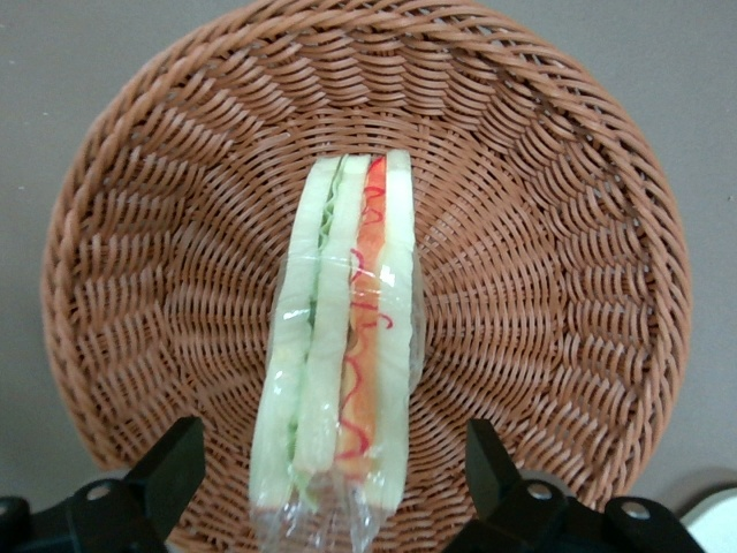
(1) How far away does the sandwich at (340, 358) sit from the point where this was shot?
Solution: approx. 0.150 m
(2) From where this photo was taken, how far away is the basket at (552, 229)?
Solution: approx. 0.229 m
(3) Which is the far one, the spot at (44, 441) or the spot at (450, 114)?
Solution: the spot at (44, 441)
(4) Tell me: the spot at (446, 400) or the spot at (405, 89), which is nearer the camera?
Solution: the spot at (405, 89)
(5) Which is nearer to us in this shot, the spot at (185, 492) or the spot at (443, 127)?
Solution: the spot at (185, 492)
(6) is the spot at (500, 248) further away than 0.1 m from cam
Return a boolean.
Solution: true
